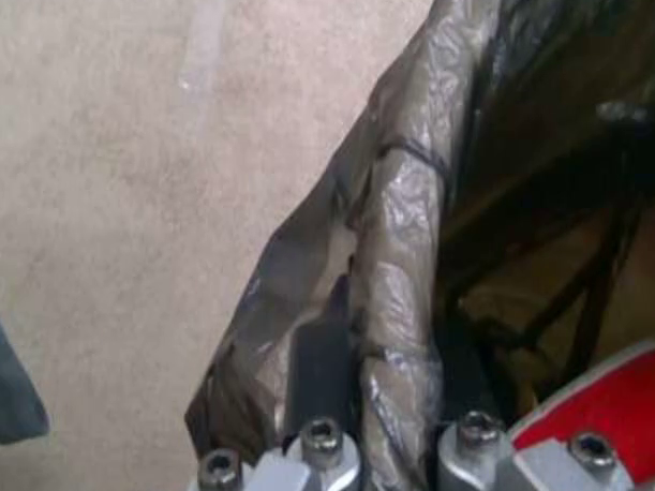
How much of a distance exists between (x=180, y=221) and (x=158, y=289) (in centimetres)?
6.9

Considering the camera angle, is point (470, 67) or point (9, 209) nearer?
point (470, 67)

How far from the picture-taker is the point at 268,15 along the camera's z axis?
74.5 cm

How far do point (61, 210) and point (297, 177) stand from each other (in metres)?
0.269

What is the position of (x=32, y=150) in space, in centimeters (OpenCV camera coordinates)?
(-35.4, -8.5, 63.0)

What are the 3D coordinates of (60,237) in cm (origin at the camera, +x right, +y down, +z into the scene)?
(-29.6, -0.6, 57.9)

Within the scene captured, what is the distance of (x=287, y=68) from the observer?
0.699 meters

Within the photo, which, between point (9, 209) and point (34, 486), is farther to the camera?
point (9, 209)

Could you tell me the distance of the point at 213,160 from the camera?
24.85 inches

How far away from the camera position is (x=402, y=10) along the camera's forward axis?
2.472 feet

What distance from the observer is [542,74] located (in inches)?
7.55

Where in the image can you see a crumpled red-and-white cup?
(621, 404)

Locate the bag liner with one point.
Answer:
[395,306]

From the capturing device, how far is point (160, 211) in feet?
1.958

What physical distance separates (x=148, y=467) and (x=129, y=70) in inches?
15.96

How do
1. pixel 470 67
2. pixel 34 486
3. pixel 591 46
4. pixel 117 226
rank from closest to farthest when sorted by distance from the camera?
1. pixel 470 67
2. pixel 591 46
3. pixel 34 486
4. pixel 117 226

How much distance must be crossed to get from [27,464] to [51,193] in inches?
9.50

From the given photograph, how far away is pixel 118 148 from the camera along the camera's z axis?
2.082 feet

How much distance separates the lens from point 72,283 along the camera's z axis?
55.4cm
